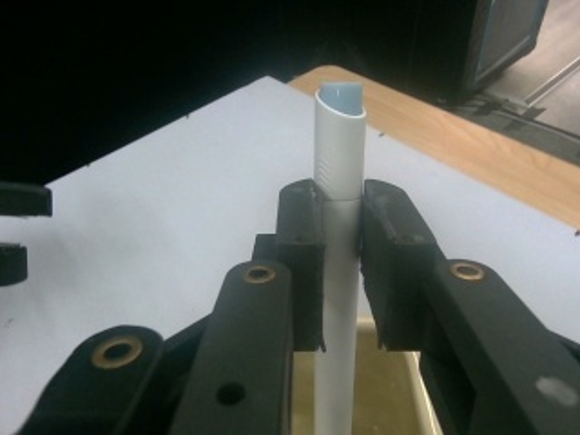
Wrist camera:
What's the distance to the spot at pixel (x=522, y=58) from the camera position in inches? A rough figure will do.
75
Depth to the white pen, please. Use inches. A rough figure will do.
4
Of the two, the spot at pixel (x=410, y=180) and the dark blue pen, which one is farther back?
Not found
